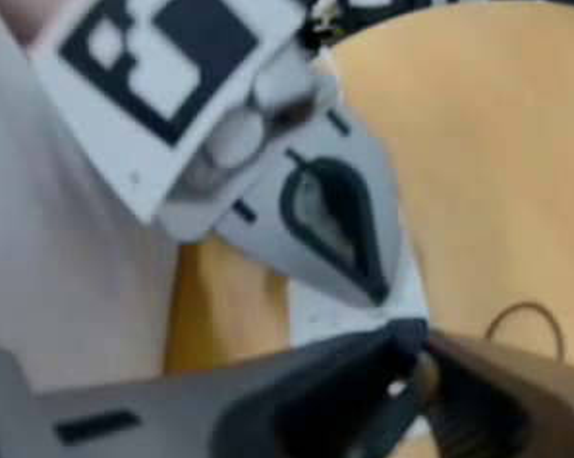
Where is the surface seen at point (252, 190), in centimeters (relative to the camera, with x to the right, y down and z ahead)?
(-1.8, -1.9, 15.5)

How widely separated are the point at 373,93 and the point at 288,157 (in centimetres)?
24.2

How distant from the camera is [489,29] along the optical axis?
1.085ft

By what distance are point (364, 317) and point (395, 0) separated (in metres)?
1.35

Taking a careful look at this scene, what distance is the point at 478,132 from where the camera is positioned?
0.824ft

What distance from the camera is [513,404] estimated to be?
0.169 ft

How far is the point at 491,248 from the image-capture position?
19.7cm

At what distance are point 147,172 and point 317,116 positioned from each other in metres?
0.09

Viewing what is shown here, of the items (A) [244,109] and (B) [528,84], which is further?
(B) [528,84]

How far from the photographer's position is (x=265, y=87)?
0.12 meters

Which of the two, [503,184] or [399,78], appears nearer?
[503,184]

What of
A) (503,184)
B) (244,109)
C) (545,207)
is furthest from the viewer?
(503,184)

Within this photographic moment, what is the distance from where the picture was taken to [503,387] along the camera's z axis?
2.24 inches

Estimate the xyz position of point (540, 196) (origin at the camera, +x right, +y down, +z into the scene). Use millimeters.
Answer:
(225, -25, 195)

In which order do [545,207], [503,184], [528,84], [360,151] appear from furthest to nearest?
[528,84] > [503,184] > [545,207] > [360,151]

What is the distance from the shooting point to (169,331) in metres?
0.28

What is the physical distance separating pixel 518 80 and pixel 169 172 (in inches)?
15.94

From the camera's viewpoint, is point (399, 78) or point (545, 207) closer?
point (545, 207)

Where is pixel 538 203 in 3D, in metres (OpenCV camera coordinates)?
(0.220, -0.018, 0.193)

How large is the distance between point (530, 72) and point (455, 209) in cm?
26.4

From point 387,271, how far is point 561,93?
13.34 inches

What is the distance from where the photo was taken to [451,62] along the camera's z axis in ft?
1.04

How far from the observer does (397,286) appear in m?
0.20
